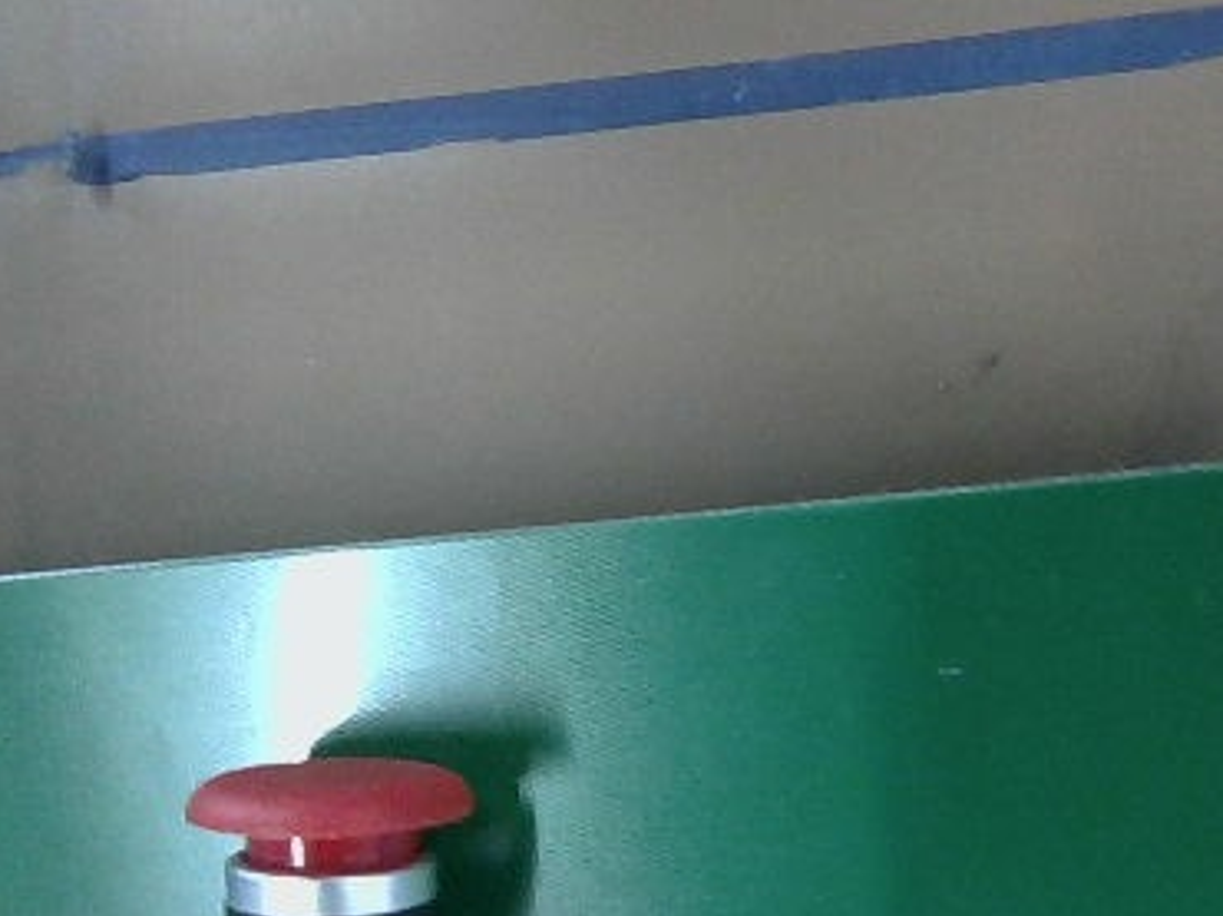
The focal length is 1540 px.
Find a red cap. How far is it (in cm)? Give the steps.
Position in the image: (335, 815)
Opposite edges: (190, 816), (464, 816)
Size in the image = 464 - 190 = 274 px
Actual size: about 3.8 cm
Depth = focal length * actual size / size in the image = 1540 * 3.8 / 274 = 21.4 cm
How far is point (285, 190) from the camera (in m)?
0.313
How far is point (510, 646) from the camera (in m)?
0.231
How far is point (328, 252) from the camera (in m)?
0.311
